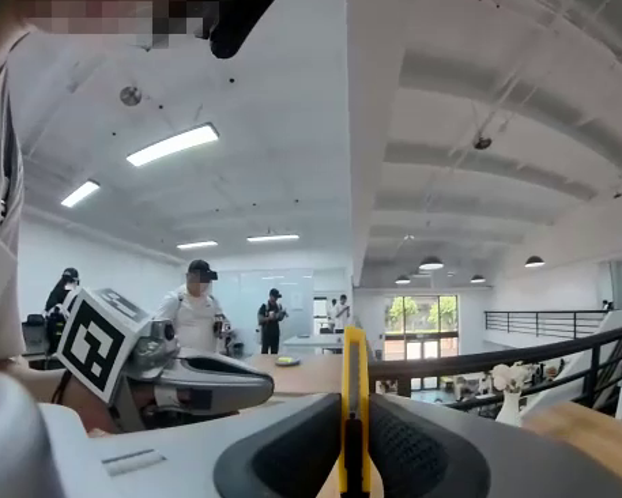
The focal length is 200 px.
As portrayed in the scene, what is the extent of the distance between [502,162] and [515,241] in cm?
364.1

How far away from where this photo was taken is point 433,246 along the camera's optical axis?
6.053 m

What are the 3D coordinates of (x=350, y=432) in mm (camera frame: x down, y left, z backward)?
(105, -18, -89)

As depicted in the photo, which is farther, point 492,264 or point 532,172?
point 492,264

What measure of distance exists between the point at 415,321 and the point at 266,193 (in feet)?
20.218

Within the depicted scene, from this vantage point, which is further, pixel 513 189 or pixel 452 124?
pixel 513 189

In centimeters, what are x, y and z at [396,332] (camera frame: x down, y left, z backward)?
(290.7, -296.0, -635.6)

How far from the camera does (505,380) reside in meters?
0.365

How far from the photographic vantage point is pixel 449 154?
9.345 ft

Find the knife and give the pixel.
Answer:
(353,406)

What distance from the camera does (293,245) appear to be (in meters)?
5.795

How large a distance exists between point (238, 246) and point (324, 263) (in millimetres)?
2556

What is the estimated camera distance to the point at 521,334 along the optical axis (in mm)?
4043

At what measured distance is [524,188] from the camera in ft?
9.603

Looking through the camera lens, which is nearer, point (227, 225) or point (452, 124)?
point (452, 124)

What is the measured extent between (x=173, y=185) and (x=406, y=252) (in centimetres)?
646.9

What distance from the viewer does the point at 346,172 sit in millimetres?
3700

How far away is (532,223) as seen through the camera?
3.554 m
